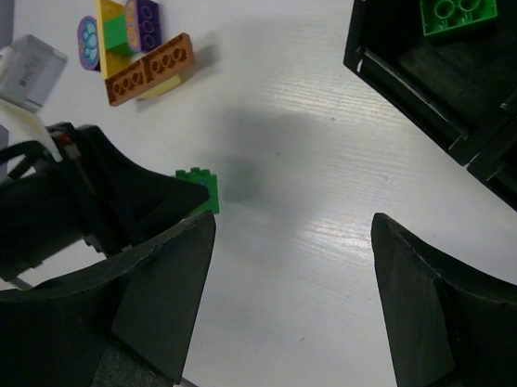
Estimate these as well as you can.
### Exercise: find the lateral displacement from the fingertips to the green brick @ column 114, row 29. [inches] Roughly is fine.
left 8 inches

### How far must the arm move sideways so the gripper is aligned with the green lego @ column 458, row 6? [inches] Roughly is fine.
right 4 inches

### Would the green brick @ column 114, row 29 remain out ahead of the end effector after it moves 8 inches forward? Reply YES or NO.
YES

### how far forward along the gripper's axis is the green lego @ column 458, row 6 relative to the finger tips
[inches] Roughly is fine.
7 inches

